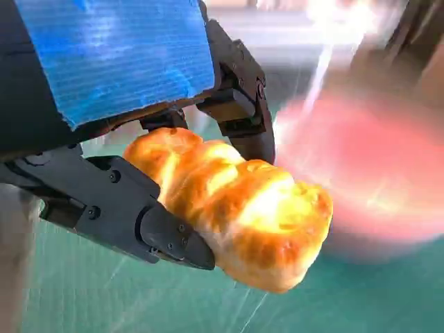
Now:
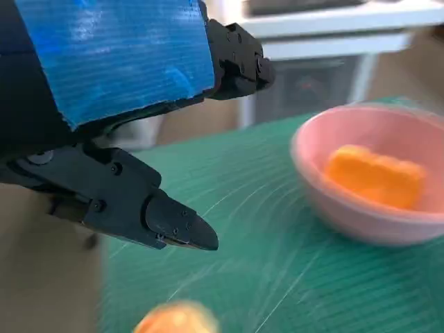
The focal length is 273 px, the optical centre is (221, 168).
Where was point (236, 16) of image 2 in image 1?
hidden
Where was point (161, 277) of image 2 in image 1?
[109, 296]
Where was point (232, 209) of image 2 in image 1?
hidden
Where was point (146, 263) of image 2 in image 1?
[89, 279]
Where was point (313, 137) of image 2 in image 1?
[284, 128]
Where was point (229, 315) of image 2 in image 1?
out of view
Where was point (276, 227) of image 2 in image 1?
hidden
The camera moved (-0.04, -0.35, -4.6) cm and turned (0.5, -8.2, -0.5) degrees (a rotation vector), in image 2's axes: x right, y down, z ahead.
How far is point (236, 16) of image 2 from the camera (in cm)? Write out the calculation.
Match in image 1: hidden, so can't triangulate
Estimated depth ≈ 85.0 cm
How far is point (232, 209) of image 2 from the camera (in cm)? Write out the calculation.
Match in image 1: hidden, so can't triangulate
Estimated depth ≈ 37.5 cm
